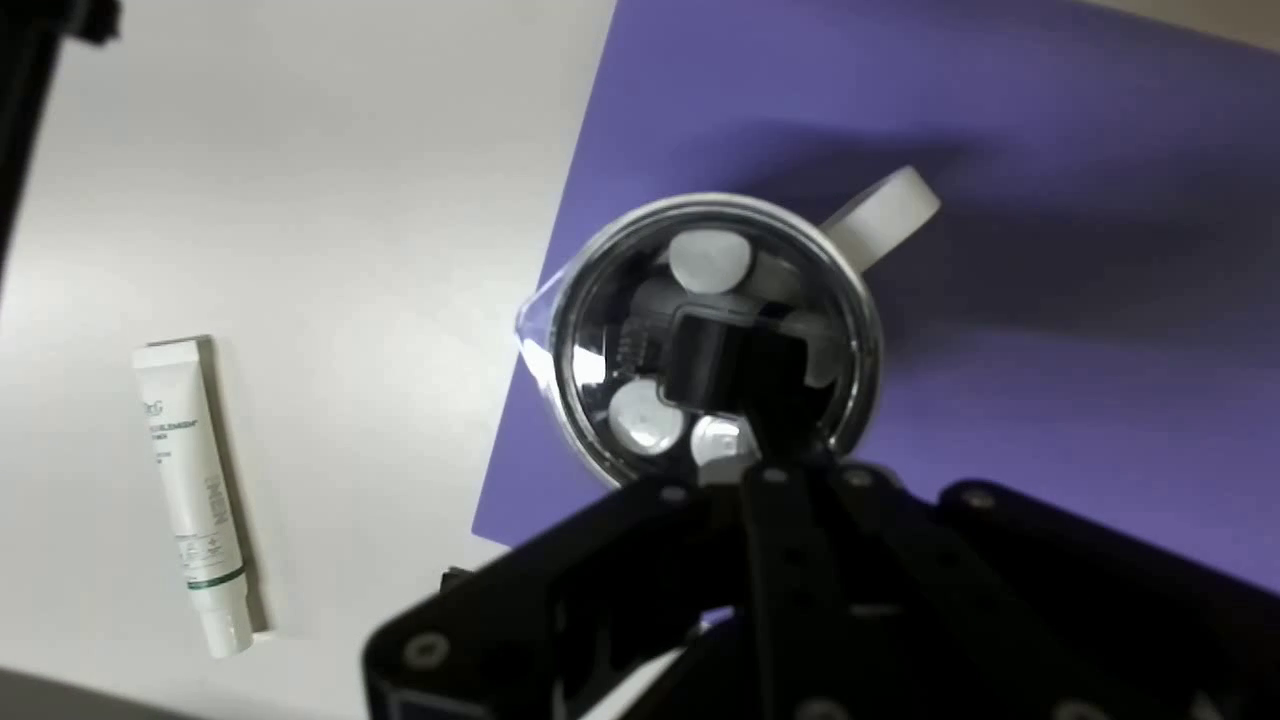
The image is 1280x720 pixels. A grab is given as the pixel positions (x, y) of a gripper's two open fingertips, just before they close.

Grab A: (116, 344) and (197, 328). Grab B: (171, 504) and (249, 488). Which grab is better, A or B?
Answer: B

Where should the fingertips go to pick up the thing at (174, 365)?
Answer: [[136, 463], [266, 457]]

